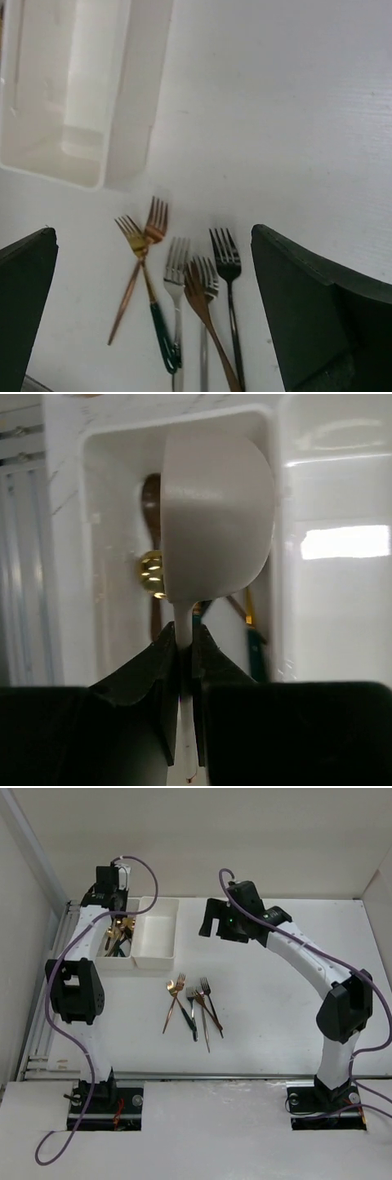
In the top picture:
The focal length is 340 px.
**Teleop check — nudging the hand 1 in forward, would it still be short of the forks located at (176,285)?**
Yes

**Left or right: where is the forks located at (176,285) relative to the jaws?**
Right

